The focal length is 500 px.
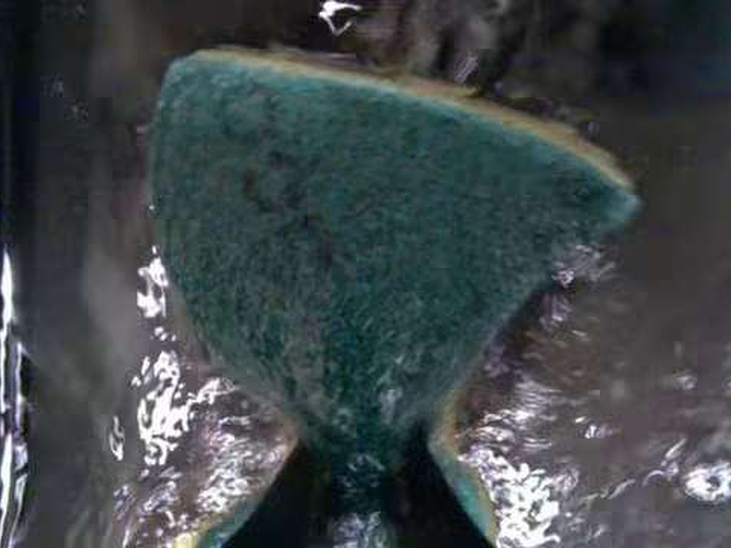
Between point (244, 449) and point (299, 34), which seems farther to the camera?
point (244, 449)

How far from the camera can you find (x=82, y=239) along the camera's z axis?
86mm

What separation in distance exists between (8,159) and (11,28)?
0.020m

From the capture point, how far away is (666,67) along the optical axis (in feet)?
0.257

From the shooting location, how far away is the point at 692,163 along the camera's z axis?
0.083 meters

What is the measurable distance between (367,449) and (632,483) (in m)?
0.063

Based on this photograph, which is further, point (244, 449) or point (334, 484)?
point (244, 449)

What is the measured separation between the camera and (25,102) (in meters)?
0.078

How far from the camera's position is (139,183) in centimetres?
8.3

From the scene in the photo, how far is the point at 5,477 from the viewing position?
101mm

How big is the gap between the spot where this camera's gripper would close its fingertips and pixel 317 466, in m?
0.022

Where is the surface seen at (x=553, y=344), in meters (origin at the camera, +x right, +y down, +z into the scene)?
(0.035, 0.013, 0.092)

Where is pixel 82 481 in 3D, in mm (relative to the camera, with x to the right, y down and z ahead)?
(-60, 44, 103)

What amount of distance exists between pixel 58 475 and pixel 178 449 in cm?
2.7

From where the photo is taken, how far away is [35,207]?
84 mm

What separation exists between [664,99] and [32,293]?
11.4 cm

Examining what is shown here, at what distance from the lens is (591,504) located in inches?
4.11

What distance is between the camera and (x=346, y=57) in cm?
7.8

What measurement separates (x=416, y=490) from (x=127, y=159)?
6.9 cm

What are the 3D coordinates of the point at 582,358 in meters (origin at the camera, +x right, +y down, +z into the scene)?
(0.041, 0.016, 0.093)

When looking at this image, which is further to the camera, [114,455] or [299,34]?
[114,455]

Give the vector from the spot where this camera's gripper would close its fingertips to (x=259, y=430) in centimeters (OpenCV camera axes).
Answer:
(-1.9, -0.3, 0.3)

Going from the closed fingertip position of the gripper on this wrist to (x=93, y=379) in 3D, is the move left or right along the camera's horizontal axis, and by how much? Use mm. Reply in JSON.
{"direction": "left", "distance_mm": 51}

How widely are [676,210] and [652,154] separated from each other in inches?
0.44
